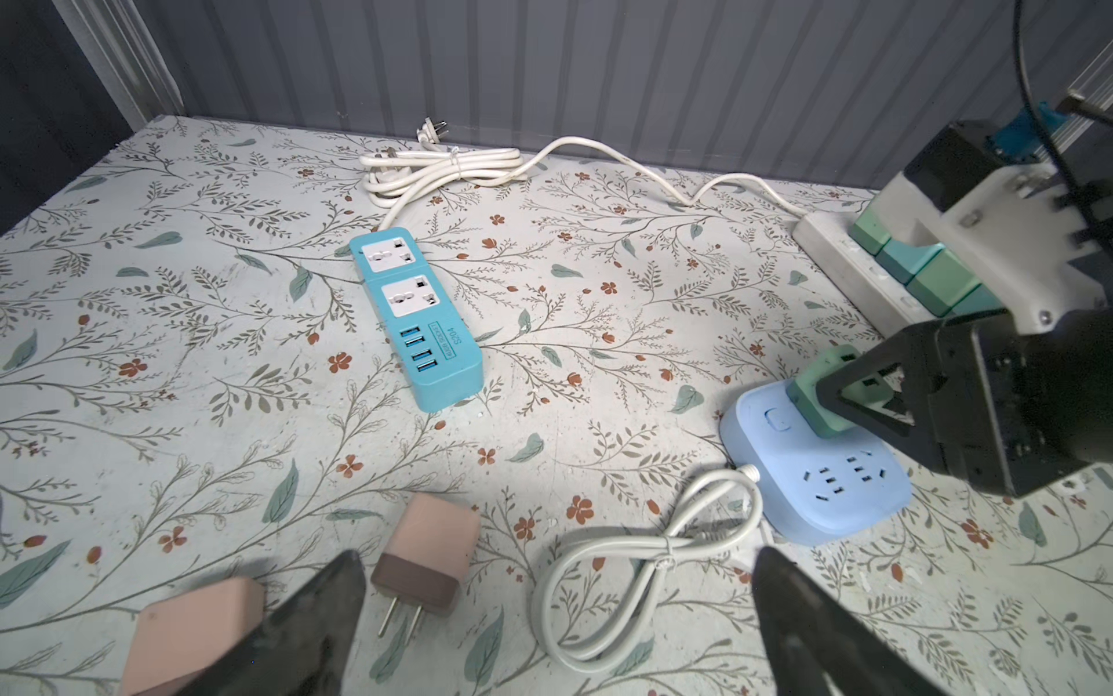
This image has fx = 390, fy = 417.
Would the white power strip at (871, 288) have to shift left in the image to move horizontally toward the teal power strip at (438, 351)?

Yes.

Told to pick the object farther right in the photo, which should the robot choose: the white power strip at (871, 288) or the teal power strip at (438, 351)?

The white power strip.

